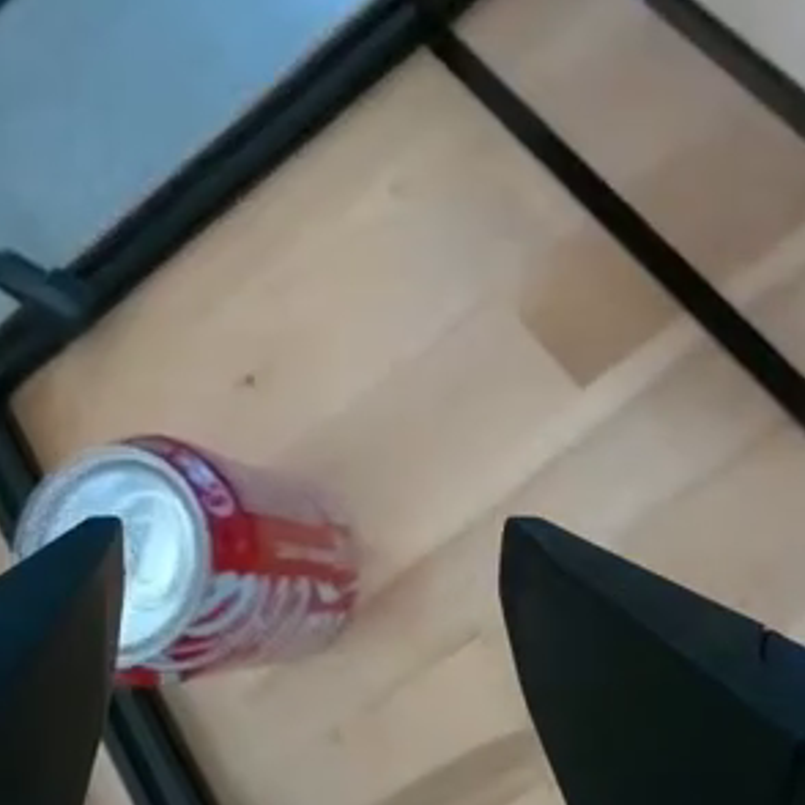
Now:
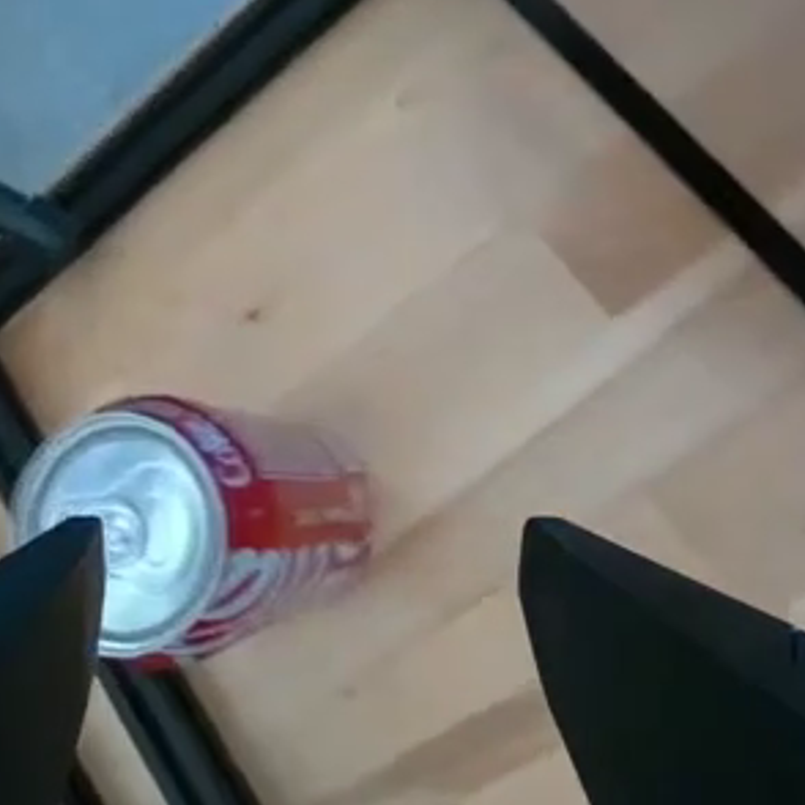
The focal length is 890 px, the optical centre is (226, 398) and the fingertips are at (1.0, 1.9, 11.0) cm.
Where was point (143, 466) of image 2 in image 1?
[138, 495]
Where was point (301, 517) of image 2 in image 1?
[282, 549]
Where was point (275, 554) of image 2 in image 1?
[254, 577]
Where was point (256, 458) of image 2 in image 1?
[240, 492]
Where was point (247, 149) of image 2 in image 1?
[252, 229]
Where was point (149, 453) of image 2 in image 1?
[144, 483]
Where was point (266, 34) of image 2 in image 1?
[274, 127]
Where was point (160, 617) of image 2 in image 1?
[147, 632]
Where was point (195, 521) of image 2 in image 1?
[183, 545]
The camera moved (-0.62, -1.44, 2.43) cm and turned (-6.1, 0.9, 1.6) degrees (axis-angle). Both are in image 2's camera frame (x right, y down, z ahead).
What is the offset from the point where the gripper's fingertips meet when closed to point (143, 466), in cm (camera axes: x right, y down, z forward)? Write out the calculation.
Same point in image 1: (138, 495)
Lens distortion: small
Without the rotation = (138, 495) rotated by (6.1, -0.9, -1.6) degrees = (126, 403)
Shift in y = 403 - 466 = -63 px
Pixels from centre = 403 - 398 = 5 px
Depth = (focal length * move down - pixels from centre * move ahead) / shift = (890 * (-1.44) - 5 * 2.43) / (-63) = (-1281.6 - 12.15) / (-63) = -1293.75 / (-63) = 20.5 cm
Right of the camera = (x - centre x) * depth / focal length = (143 - 226) * 20.5 / 890 = -1.9 cm
Down from the camera = (y - centre y) * depth / focal length = (466 - 398) * 20.5 / 890 = 1.6 cm
From the fingertips = (right, down, depth) - fingertips = (-1.9, 1.6, 20.5) - (1.0, 1.9, 11.0) = (-2.9, -0.3, 9.5) cm
Between the fingers? no
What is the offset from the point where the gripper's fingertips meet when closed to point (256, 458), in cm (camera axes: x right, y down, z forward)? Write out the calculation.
Same point in image 1: (240, 492)
Lens distortion: small
Without the rotation = (240, 492) rotated by (6.1, -0.9, -1.6) degrees = (227, 397)
Shift in y = 397 - 458 = -61 px
Pixels from centre = 397 - 398 = -1 px
Depth = (focal length * move down - pixels from centre * move ahead) / shift = (890 * (-1.44) - (-1) * 2.43) / (-61) = (-1281.6 - (-2.43)) / (-61) = -1279.17 / (-61) = 21.0 cm
Right of the camera = (x - centre x) * depth / focal length = (256 - 226) * 21.0 / 890 = 0.7 cm
Down from the camera = (y - centre y) * depth / focal length = (458 - 398) * 21.0 / 890 = 1.4 cm
From the fingertips = (right, down, depth) - fingertips = (0.7, 1.4, 21.0) - (1.0, 1.9, 11.0) = (-0.3, -0.5, 10.0) cm
Between the fingers? no
